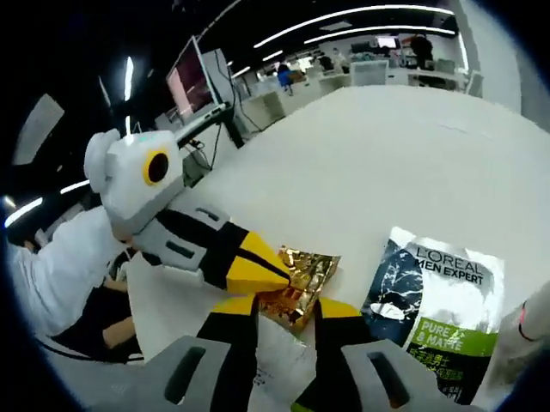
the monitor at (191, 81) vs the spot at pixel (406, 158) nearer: The spot at pixel (406, 158).
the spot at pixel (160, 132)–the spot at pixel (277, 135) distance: 0.369 m.
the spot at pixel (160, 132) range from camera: 0.104 m.
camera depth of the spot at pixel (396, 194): 0.163 m.
